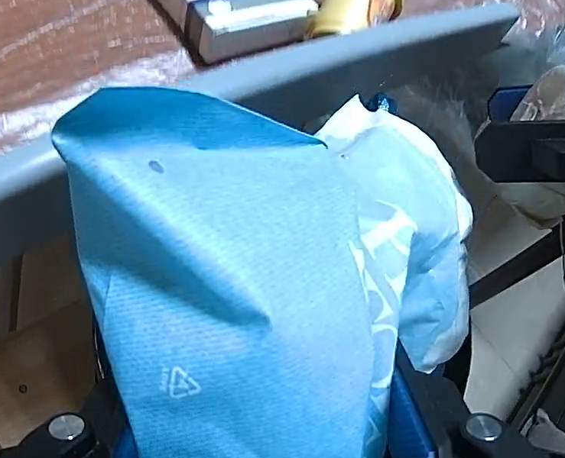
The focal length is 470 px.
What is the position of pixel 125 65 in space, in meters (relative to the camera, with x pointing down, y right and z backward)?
(-0.057, -0.054, -0.149)

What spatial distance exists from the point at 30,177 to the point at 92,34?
7.5cm

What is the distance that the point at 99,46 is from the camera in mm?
149

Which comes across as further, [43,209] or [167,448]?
[43,209]

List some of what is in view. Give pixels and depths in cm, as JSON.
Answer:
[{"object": "wad", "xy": [564, 104], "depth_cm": 12.1}, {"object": "crumpled blue paper bag", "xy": [232, 295], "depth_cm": 6.5}]

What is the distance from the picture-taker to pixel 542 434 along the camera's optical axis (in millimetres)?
632

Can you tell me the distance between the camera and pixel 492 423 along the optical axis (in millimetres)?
74

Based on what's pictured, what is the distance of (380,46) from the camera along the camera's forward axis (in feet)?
0.533

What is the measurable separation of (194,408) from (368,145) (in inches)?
2.89

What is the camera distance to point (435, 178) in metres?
0.112

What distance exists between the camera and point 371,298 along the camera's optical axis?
0.282ft

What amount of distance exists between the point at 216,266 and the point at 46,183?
0.237ft

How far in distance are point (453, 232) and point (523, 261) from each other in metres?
0.844

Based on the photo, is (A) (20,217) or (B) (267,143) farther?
(A) (20,217)

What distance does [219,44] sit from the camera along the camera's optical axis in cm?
15.0

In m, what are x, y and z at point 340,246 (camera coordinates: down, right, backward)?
(0.003, 0.010, -0.080)

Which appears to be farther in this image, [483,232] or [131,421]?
[483,232]

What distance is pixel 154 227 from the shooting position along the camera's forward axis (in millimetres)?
61
